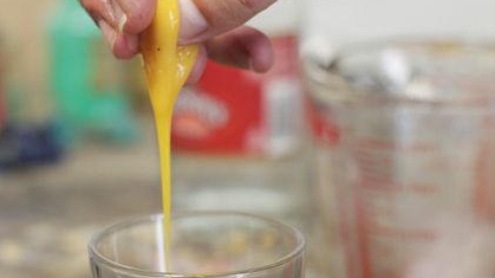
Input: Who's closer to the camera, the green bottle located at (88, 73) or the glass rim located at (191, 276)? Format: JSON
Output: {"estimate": "glass rim"}
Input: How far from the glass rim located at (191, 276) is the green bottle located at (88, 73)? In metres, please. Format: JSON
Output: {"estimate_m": 0.514}
